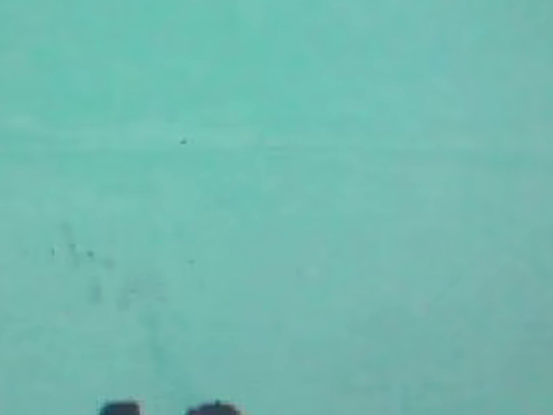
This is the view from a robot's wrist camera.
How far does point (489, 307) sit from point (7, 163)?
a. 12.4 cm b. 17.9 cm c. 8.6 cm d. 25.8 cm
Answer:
b. 17.9 cm
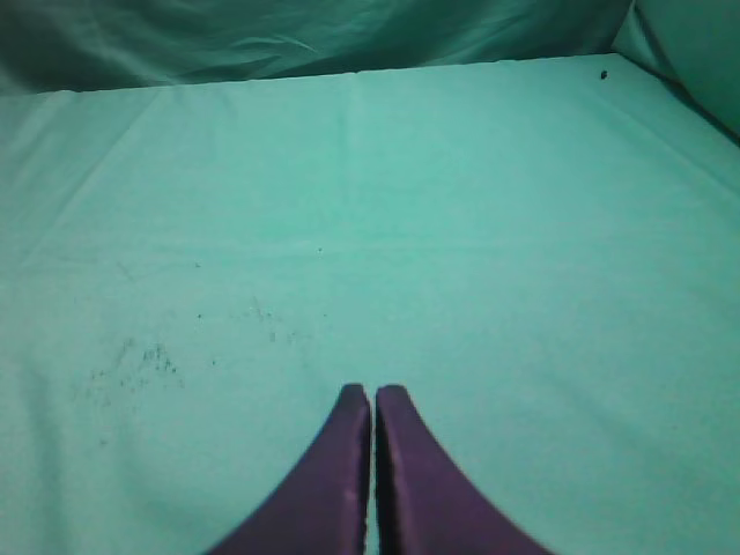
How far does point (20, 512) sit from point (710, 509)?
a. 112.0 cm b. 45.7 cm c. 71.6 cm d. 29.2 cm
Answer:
d. 29.2 cm
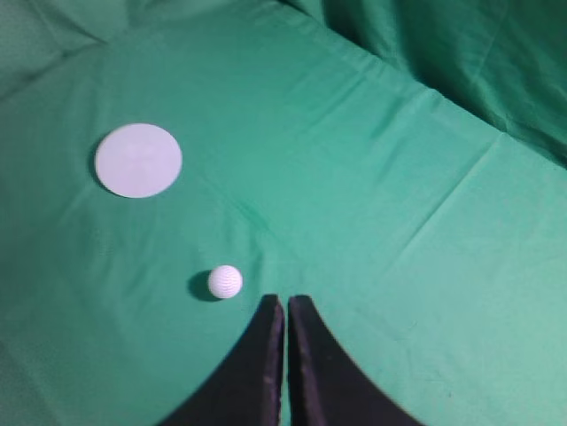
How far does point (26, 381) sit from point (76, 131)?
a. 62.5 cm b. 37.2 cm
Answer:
b. 37.2 cm
